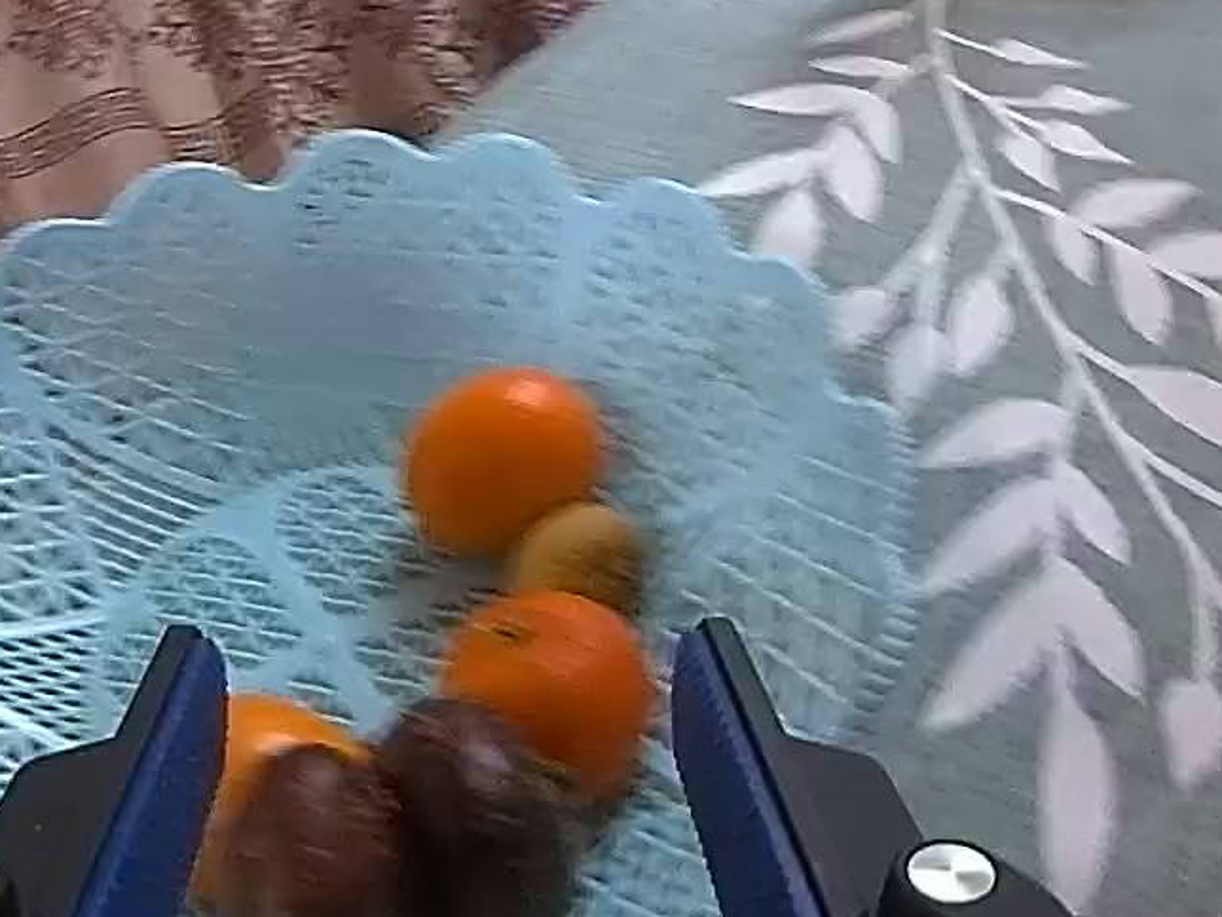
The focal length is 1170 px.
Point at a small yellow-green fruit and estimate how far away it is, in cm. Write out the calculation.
Location: (575, 551)
Opposite edges: (519, 539), (645, 567)
Size in the image = √((645 - 519)² + (567 - 539)²) = 129 px
Actual size ≈ 2.5 cm
Depth = focal length · actual size / size in the image = 1170 · 2.5 / 129 = 22.7 cm
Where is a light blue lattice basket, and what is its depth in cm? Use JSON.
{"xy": [272, 242], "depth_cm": 28.3}
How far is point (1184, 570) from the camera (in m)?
0.195
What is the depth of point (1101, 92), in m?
0.319
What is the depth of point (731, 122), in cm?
34.9
